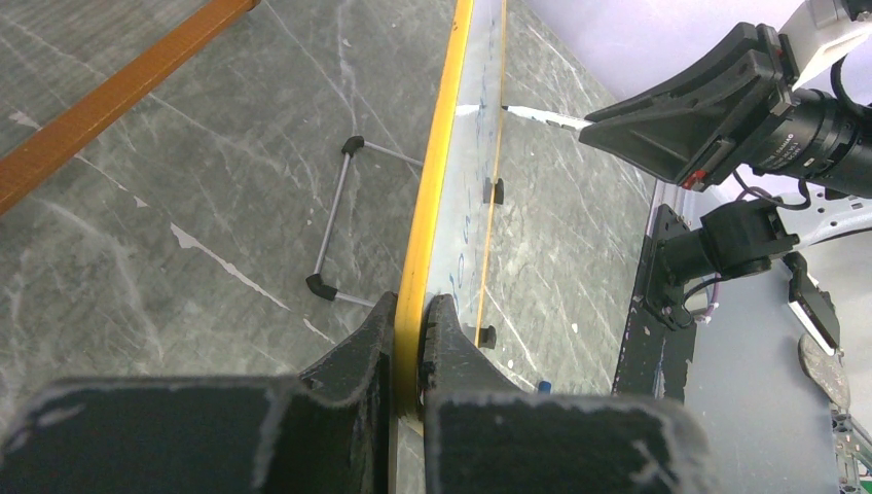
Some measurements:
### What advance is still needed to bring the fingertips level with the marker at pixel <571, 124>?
About 22.6 centimeters, forward only.

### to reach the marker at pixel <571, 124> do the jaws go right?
Yes

